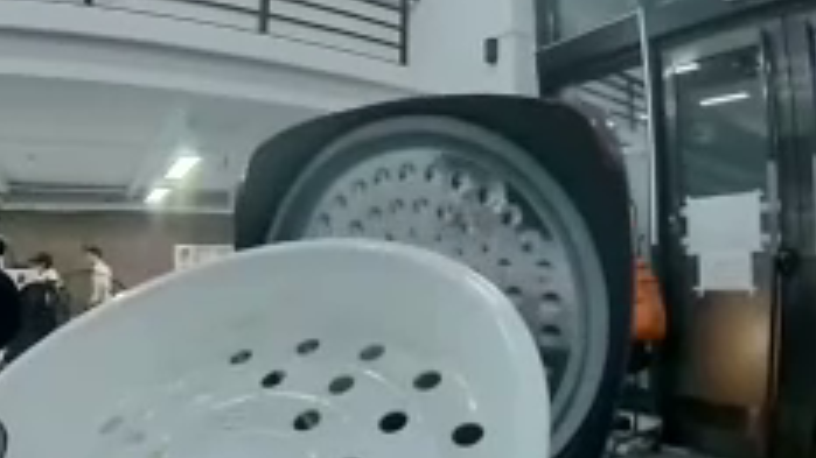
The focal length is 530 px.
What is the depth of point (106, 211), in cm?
675.9
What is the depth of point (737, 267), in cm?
265.5
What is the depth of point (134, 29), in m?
2.810
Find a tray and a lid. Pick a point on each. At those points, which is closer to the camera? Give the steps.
Tray: pixel (239, 435), depth ~ 16.7 cm
Lid: pixel (460, 218), depth ~ 29.1 cm
Comparison: 16.7 < 29.1
Closer to the camera: tray
